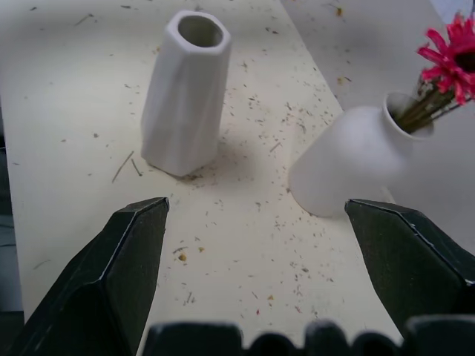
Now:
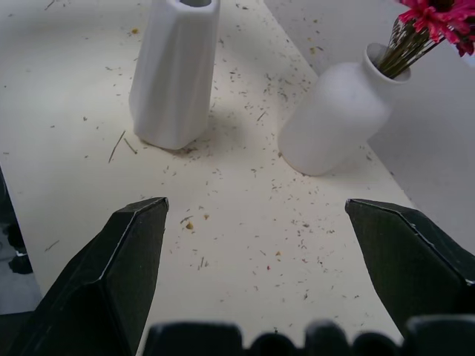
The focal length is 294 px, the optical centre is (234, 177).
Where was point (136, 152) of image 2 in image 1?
[141, 174]
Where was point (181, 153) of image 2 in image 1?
[185, 179]
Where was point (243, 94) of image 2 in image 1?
[259, 122]
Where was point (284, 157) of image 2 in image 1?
[292, 193]
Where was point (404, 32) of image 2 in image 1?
[431, 85]
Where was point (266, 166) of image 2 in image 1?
[272, 201]
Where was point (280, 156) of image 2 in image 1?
[288, 191]
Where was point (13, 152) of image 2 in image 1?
[21, 163]
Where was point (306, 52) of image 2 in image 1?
[333, 82]
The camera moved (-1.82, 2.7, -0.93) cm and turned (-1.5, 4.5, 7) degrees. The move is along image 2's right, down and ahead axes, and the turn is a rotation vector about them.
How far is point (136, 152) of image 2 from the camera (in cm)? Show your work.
Same point in image 1: (141, 174)
Lens distortion: small
Corrected for the turn = (141, 174) rotated by (1.5, -4.5, -7) degrees = (115, 179)
Disparity in y = 179 - 152 = 27 px
Pixels from centre = 179 - 177 = 2 px
Depth = (focal length × move down - pixels from centre × move ahead) / disparity = (294 × 2.7 - 2 × (-0.93)) / 27 = (793.8 - (-1.86)) / 27 = 795.66 / 27 = 29.5 cm
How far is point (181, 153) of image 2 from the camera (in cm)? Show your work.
Same point in image 1: (185, 179)
Lens distortion: small
Corrected for the turn = (185, 179) rotated by (1.5, -4.5, -7) degrees = (161, 179)
Disparity in y = 179 - 153 = 26 px
Pixels from centre = 179 - 177 = 2 px
Depth = (focal length × move down - pixels from centre × move ahead) / disparity = (294 × 2.7 - 2 × (-0.93)) / 26 = (793.8 - (-1.86)) / 26 = 795.66 / 26 = 30.6 cm
